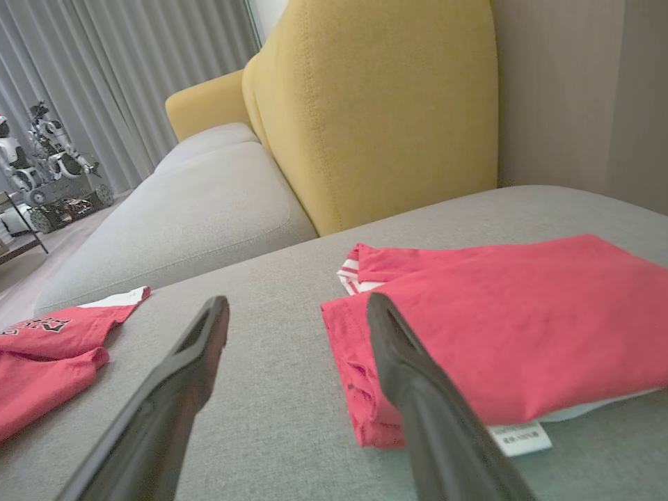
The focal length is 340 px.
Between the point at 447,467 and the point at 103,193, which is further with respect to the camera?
the point at 103,193

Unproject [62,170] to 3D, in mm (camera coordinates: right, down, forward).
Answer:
(-2388, -715, 2798)

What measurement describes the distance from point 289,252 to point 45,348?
268mm

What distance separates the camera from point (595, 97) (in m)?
0.444

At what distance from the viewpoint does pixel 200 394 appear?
0.076 m

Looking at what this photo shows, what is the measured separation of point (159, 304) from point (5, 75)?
3.961m

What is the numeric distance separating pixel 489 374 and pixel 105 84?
12.942 ft

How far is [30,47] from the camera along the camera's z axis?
274.1 cm

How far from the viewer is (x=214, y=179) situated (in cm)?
92.6

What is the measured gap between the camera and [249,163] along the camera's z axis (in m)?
1.043

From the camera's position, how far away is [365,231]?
43.3 centimetres

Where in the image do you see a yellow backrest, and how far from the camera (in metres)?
[376, 104], 0.507 metres

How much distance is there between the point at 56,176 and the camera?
2.800 metres

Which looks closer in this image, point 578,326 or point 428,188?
point 578,326

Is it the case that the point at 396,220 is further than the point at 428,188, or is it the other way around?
the point at 428,188

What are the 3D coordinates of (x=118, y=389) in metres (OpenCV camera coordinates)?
(-0.171, 0.110, 0.247)

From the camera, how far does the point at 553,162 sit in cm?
52.6

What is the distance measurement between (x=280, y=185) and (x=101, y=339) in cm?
59.6
